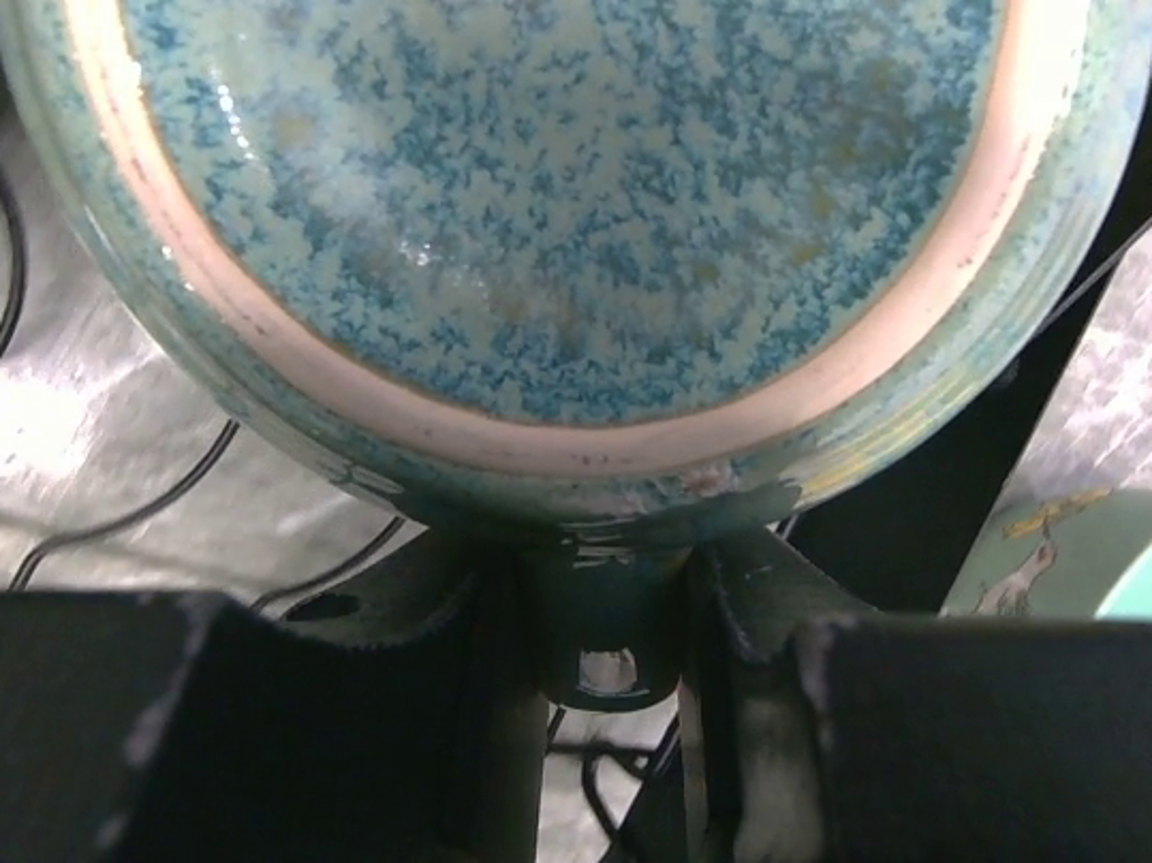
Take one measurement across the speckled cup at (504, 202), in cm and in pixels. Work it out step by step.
Actual size ≈ 9.6 cm
Edges: (63, 202), (1110, 202)
Apparent size = 1110 - 63 = 1047 px
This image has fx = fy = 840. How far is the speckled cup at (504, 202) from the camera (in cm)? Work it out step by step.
Depth = focal length · actual size / apparent size = 840 · 9.6 / 1047 = 7.7 cm
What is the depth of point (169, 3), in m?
0.069
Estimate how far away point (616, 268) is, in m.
0.074
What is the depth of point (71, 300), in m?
0.149
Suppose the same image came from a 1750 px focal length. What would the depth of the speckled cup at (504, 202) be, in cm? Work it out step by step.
Depth = focal length · actual size / apparent size = 1750 · 9.6 / 1047 = 16.0 cm
